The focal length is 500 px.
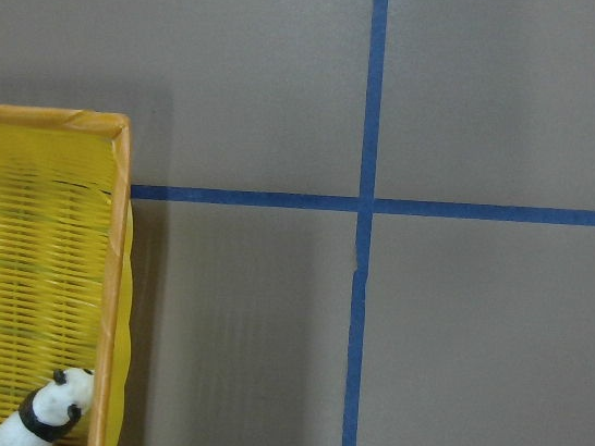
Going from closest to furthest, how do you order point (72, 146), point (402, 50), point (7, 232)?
point (72, 146) < point (402, 50) < point (7, 232)

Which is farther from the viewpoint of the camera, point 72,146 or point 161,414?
point 161,414

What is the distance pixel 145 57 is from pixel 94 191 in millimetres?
103

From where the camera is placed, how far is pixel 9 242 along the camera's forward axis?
1.197ft

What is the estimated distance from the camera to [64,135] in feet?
1.003

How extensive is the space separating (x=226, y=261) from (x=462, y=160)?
0.176m

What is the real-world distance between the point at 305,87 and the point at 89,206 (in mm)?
172

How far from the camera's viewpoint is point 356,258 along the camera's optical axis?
0.343m

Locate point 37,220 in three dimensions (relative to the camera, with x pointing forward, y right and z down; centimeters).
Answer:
(36.3, -18.4, -0.2)

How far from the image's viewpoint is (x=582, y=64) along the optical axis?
1.073 ft

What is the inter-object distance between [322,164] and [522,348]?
18.2 cm

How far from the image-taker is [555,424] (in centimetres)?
32.3

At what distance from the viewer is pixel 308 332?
345 mm

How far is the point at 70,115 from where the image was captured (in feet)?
0.977

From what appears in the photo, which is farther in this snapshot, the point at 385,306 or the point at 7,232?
the point at 7,232

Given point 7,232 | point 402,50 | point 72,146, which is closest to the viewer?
point 72,146

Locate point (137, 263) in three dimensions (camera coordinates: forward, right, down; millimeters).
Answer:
(361, -113, 29)

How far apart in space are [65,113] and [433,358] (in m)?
0.276

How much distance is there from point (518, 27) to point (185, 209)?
25.7 centimetres

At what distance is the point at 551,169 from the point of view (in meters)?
0.328

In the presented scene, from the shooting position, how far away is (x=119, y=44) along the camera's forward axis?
36.9 cm

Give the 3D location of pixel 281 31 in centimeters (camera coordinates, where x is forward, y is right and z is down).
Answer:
(35.4, -1.1, -13.3)

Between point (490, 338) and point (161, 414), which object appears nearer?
point (490, 338)
